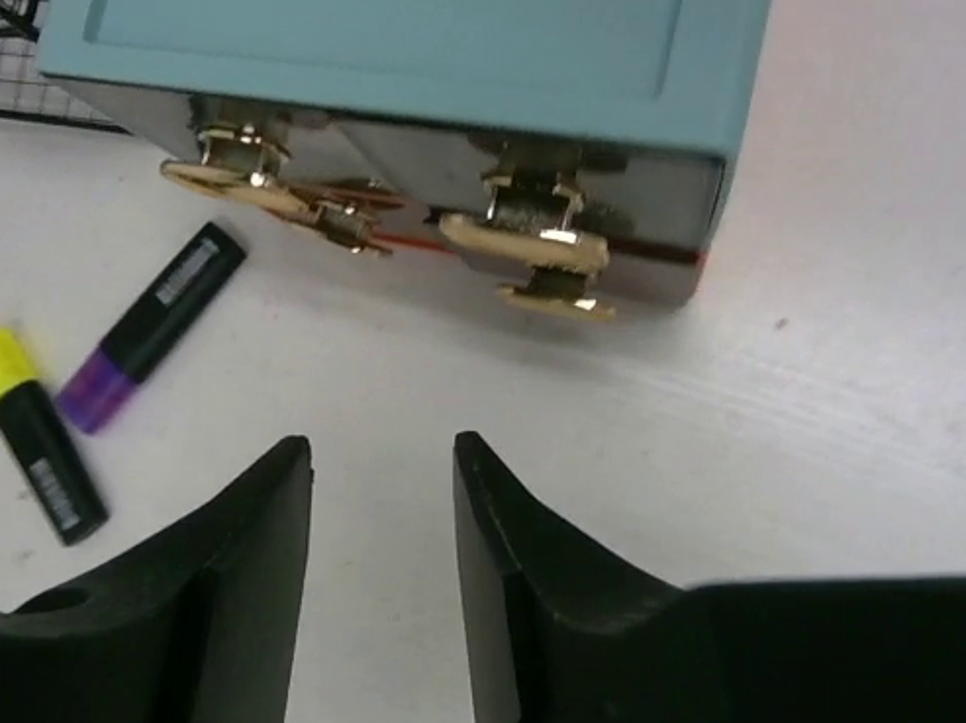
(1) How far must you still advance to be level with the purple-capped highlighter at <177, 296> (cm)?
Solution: 14.5 centimeters
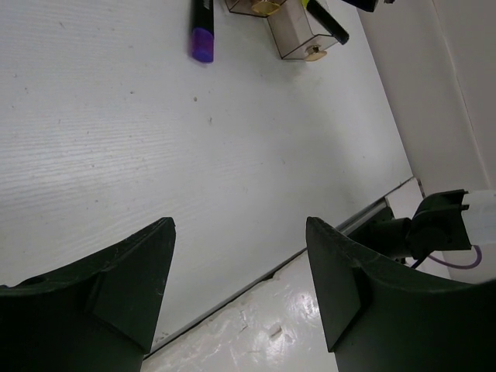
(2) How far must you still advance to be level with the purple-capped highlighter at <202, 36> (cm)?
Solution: 26.1 centimeters
